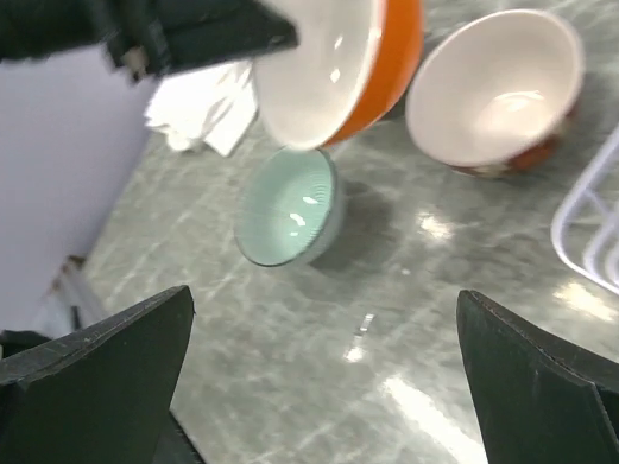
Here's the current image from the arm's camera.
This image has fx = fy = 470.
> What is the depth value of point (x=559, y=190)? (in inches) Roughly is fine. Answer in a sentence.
Relative to the camera, point (x=559, y=190) sits at a depth of 12 in.
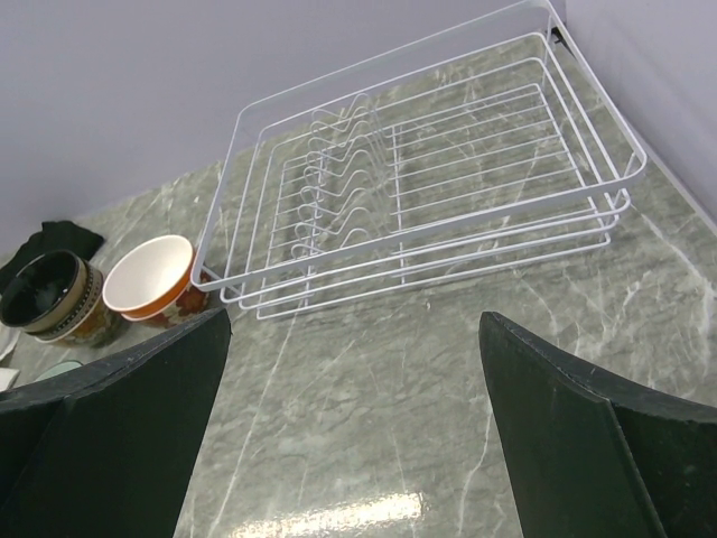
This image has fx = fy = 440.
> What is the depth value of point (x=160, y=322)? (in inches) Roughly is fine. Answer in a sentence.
Relative to the camera, point (x=160, y=322) sits at a depth of 20 in.
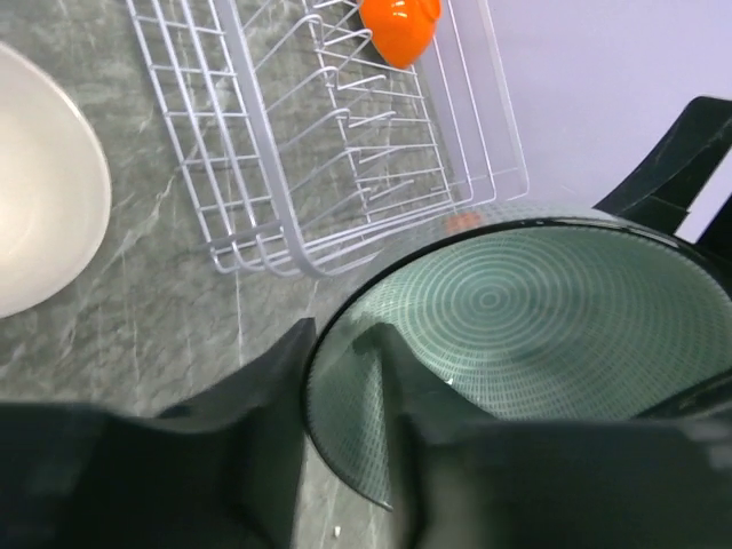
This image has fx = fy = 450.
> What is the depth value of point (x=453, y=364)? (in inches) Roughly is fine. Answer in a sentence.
Relative to the camera, point (x=453, y=364) sits at a depth of 6 in.
